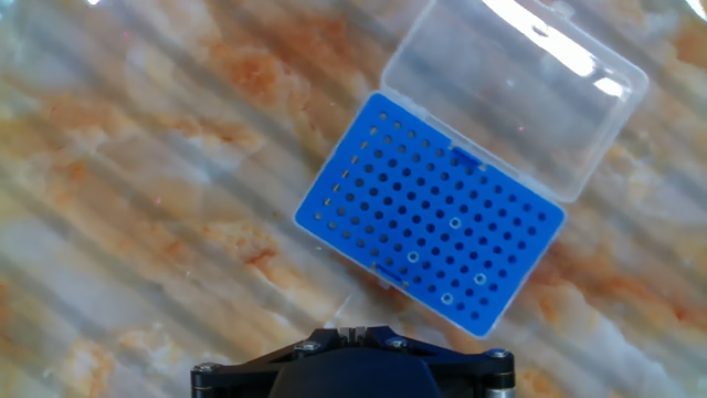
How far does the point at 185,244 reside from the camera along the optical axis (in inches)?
11.81

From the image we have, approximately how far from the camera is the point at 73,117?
11.61 inches

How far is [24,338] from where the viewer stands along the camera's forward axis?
304 millimetres

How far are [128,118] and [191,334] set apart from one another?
0.438 feet

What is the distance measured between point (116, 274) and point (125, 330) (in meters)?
0.034

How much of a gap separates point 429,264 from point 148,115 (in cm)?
18.4

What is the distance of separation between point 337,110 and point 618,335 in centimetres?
21.7

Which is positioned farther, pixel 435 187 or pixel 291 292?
pixel 291 292

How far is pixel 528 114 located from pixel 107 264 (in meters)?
0.266

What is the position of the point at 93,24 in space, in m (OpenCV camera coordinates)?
(-0.154, -0.105, 0.291)

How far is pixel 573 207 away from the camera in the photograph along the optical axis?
0.298m

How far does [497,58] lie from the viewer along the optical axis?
11.46 inches

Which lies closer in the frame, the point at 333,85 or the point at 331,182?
the point at 331,182

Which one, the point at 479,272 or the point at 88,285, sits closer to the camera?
the point at 479,272

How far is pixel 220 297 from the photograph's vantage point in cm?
30.2

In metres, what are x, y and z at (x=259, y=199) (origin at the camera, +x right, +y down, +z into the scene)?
(-0.059, -0.004, 0.298)

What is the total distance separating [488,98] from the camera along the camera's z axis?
293 mm

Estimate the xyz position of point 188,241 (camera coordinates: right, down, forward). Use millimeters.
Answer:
(-101, 21, 300)

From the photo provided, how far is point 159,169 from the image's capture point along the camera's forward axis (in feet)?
0.974

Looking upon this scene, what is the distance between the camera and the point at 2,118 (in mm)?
295

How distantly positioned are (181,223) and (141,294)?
0.049 m
